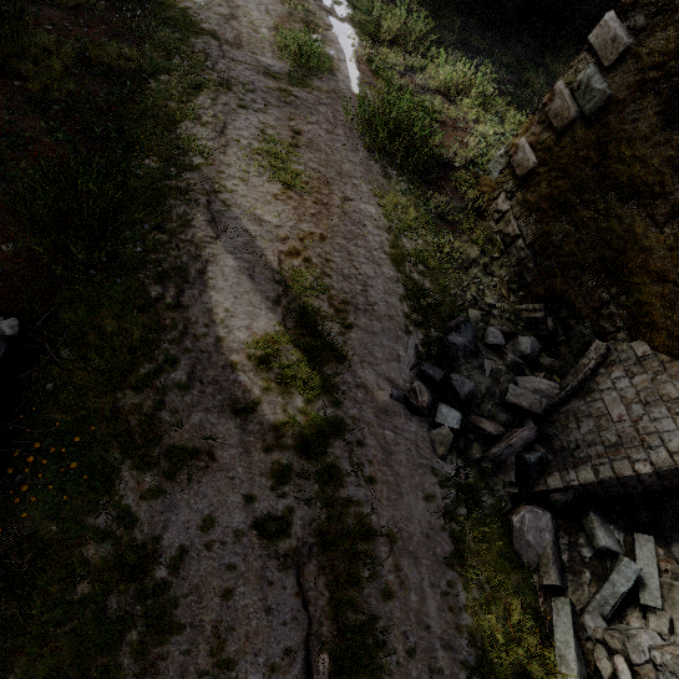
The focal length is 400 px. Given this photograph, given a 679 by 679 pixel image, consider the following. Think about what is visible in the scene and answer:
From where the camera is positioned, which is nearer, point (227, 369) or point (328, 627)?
point (328, 627)

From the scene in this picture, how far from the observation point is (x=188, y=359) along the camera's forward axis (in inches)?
166

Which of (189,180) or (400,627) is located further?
(189,180)

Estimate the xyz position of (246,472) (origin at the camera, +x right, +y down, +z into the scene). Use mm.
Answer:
(-923, 1306, 3859)

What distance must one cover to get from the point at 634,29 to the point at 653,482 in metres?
5.48

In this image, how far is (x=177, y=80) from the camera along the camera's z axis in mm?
6646

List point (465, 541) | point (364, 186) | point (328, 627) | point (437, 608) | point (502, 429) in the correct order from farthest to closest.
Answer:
point (364, 186), point (502, 429), point (465, 541), point (437, 608), point (328, 627)

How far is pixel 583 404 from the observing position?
5034 millimetres

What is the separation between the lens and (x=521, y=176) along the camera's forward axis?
682 centimetres

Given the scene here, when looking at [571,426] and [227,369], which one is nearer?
[227,369]

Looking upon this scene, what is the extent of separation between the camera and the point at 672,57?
4806mm

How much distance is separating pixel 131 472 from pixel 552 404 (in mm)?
4860

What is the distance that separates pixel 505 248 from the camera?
285 inches

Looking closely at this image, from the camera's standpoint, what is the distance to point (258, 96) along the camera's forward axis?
7.18 metres

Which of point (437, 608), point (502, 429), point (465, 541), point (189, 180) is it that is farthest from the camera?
point (189, 180)

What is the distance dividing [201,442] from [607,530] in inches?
175

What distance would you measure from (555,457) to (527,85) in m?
12.2

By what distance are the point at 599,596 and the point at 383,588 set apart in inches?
88.5

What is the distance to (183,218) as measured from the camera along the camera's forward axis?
205 inches

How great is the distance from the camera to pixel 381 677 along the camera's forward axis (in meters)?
3.38

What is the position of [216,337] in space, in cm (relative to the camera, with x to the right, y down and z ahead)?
(-141, -3, 447)

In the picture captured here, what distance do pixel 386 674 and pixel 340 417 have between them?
2.29 m

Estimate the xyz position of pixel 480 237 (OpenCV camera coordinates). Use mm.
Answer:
(2475, -1808, 7194)
